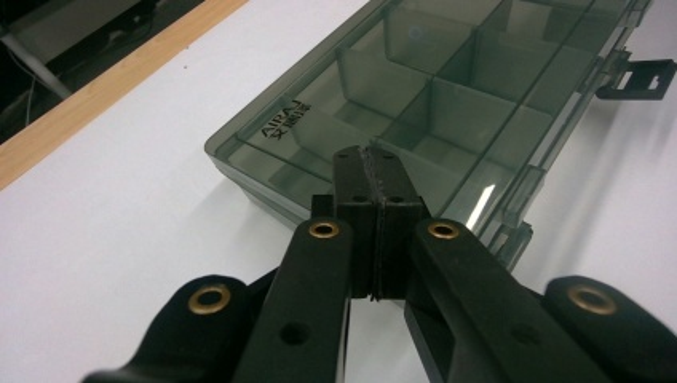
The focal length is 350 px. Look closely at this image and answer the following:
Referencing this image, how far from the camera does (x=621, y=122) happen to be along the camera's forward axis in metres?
0.19

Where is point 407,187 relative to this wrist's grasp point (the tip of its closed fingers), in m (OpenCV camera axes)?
(0.014, 0.004, -0.016)

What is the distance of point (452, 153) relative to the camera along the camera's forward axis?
7.71 inches

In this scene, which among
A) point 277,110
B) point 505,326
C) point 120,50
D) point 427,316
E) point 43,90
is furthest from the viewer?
point 120,50

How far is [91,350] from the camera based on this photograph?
6.69 inches

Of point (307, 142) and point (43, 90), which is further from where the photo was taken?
point (43, 90)

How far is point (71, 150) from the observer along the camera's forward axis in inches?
10.35

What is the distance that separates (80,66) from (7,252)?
6.163 feet

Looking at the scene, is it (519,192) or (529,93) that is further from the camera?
(529,93)

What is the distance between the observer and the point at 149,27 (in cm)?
178.4

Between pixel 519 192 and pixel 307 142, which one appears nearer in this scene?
pixel 519 192

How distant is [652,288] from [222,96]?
0.28 m

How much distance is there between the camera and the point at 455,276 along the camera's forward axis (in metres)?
0.06

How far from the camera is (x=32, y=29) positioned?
121.9cm

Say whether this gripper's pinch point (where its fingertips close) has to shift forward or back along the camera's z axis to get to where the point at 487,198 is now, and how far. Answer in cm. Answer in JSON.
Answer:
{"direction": "forward", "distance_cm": 2.3}

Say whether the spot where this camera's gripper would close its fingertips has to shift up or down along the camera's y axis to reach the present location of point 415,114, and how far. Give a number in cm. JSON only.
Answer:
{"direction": "up", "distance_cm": 3.5}

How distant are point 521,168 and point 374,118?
0.346 feet

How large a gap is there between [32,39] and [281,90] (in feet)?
5.14

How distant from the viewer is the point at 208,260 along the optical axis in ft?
0.61

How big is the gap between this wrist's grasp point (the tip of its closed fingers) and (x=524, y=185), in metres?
0.07

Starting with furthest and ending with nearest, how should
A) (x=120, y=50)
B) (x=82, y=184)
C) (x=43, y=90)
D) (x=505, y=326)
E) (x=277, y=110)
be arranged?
(x=120, y=50)
(x=43, y=90)
(x=82, y=184)
(x=277, y=110)
(x=505, y=326)

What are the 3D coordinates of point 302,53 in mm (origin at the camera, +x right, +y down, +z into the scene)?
(-29, -113, 281)

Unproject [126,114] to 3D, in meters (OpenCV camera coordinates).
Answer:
(-0.170, -0.062, 0.276)

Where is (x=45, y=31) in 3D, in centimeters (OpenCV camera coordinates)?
(-106.7, -58.5, 125.3)

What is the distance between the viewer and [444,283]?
64mm

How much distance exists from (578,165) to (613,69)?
48mm

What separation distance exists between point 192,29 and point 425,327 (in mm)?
409
